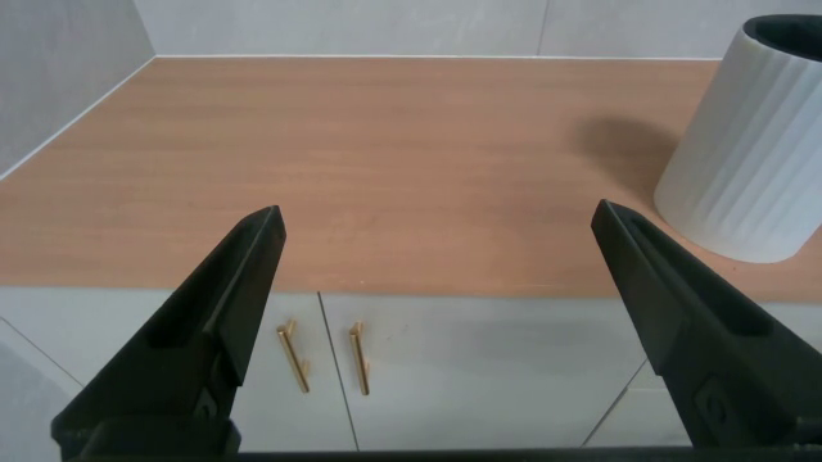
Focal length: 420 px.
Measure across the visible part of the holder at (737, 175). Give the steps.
Physical span ≈ 20.8 cm
Opposite edges: (737, 31), (737, 259)
Span in the image = 259 - 31 = 228 px
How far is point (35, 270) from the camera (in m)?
0.400
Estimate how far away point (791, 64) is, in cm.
30.3
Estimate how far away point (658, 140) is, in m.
0.565
